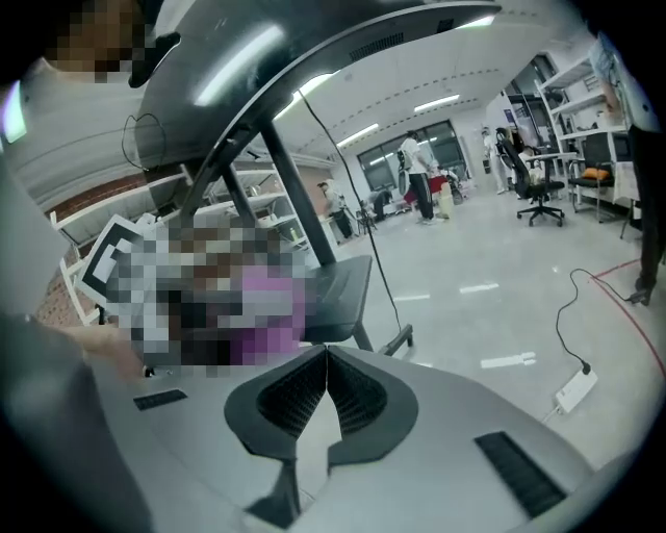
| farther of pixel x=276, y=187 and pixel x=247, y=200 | Pixel x=276, y=187. |
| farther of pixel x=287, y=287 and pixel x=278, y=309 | Pixel x=287, y=287. |
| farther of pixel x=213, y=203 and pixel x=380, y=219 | Pixel x=380, y=219. |
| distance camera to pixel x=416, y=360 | 66.4 centimetres. |
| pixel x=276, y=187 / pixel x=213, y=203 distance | 107.6 centimetres. |
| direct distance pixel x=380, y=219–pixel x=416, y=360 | 528.3 centimetres. |
